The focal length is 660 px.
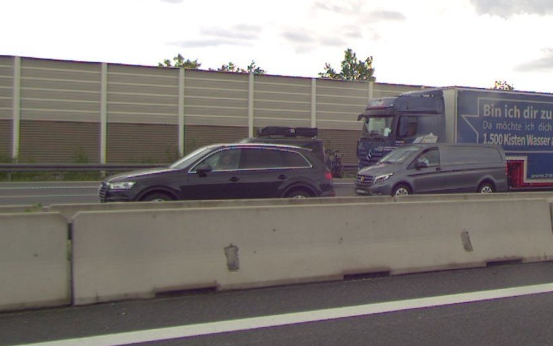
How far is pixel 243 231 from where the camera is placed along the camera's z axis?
7027mm

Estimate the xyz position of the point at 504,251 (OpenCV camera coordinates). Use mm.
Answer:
(2894, 965, 8071)

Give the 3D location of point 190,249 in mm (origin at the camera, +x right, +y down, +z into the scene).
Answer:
(-833, 725, 6837)

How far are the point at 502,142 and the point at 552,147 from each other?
2527mm

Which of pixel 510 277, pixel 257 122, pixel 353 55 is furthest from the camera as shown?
pixel 353 55

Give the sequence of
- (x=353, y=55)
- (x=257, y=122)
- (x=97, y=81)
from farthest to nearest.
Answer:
(x=353, y=55), (x=257, y=122), (x=97, y=81)

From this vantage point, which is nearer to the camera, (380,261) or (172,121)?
(380,261)

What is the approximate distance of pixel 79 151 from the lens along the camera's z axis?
34.3 m

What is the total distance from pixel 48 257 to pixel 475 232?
4.87 meters

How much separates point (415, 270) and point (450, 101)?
18191 mm

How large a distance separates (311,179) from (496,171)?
27.7 ft

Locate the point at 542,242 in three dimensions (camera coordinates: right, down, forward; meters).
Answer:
(3.55, 0.91, 8.38)

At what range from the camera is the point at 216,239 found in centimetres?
690

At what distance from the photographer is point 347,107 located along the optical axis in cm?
4139

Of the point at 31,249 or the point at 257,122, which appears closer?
the point at 31,249

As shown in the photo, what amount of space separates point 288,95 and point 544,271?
33.1m

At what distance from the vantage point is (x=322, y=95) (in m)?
40.8

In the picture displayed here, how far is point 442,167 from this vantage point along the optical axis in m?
19.7

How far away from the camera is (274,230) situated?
23.5 feet

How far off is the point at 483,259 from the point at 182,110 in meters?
31.0

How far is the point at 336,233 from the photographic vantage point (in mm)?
7393

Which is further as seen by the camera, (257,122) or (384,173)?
(257,122)

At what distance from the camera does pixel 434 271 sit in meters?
7.58
